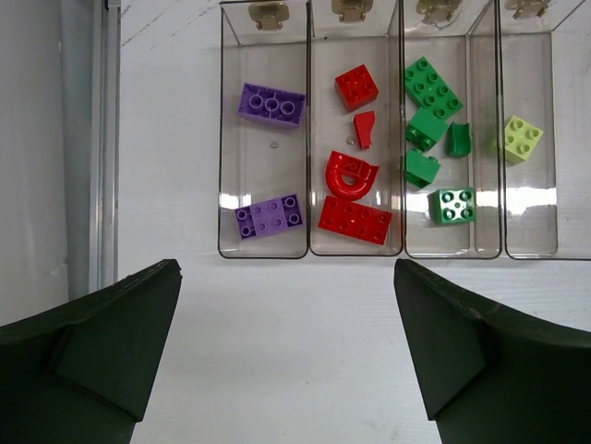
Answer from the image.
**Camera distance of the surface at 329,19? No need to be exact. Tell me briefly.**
Its depth is about 34 cm.

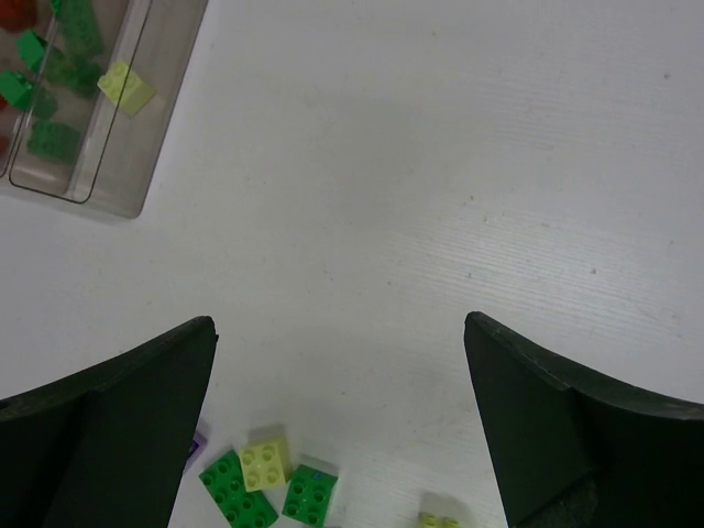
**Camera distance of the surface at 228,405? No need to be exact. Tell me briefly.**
Its depth is about 35 cm.

